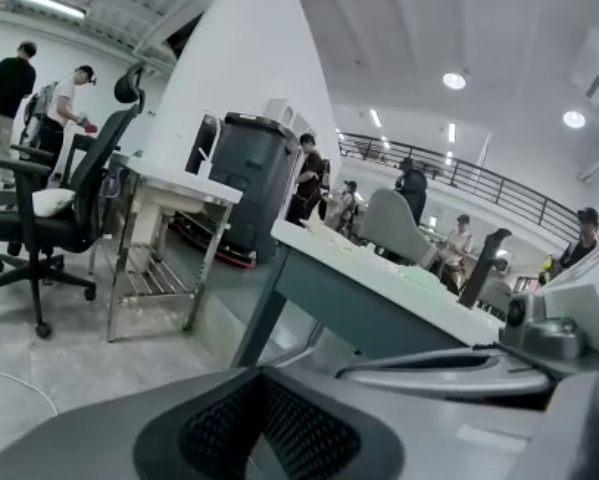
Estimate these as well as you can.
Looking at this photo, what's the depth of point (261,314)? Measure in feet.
1.2
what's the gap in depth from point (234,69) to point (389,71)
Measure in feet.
12.1
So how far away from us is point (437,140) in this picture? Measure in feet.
19.2
